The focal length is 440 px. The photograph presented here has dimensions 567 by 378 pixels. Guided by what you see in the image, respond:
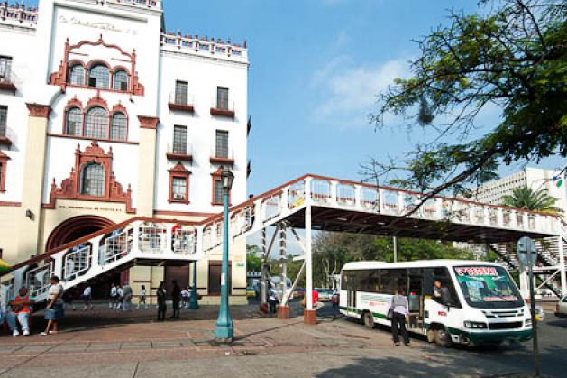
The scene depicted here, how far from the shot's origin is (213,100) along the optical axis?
1185 inches

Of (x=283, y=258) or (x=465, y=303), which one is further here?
(x=283, y=258)

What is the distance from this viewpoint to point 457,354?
11.4 metres

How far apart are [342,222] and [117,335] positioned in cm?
1167

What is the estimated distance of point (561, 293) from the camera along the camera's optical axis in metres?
25.2

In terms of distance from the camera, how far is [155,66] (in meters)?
28.7

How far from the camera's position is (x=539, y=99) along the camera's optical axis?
16.9ft

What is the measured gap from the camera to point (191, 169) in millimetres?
28722

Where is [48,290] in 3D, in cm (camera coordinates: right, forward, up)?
(-780, 1465, -337)

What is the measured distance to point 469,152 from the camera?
5.90 metres

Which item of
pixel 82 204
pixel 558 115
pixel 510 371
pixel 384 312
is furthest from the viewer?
pixel 82 204

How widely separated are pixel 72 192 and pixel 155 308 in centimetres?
842

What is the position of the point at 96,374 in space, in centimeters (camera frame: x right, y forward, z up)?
(-328, 776, -325)

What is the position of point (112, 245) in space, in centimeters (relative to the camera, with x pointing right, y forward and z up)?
(-621, 1597, -206)

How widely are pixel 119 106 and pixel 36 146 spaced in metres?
5.30

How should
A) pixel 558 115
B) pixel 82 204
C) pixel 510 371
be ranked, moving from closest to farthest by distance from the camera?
pixel 558 115 < pixel 510 371 < pixel 82 204

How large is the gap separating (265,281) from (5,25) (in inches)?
868

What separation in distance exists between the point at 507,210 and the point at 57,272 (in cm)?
2143

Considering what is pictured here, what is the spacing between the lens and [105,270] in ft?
49.2

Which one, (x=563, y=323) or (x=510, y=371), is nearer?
(x=510, y=371)

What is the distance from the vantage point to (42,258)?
14.7m

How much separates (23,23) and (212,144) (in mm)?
13504

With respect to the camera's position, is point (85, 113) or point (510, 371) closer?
point (510, 371)
